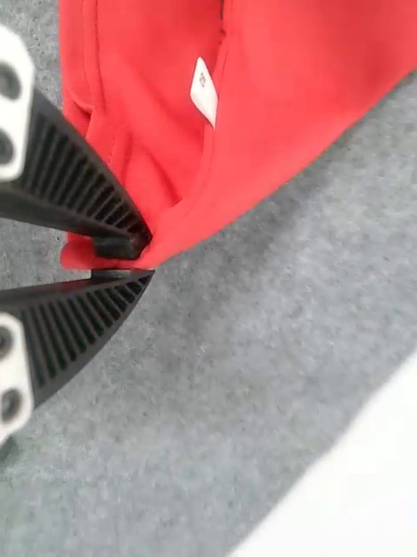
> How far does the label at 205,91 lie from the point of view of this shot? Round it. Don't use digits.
Seventeen centimetres.
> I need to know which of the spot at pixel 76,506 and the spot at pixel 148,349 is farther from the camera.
The spot at pixel 76,506.
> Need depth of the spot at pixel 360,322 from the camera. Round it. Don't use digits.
Twenty-eight centimetres.
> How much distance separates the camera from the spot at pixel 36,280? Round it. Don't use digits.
Twenty-six centimetres.
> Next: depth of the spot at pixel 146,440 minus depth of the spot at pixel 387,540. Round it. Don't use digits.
Six centimetres.
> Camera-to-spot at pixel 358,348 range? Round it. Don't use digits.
Twenty-nine centimetres.
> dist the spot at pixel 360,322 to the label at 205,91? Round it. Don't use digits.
Nineteen centimetres.
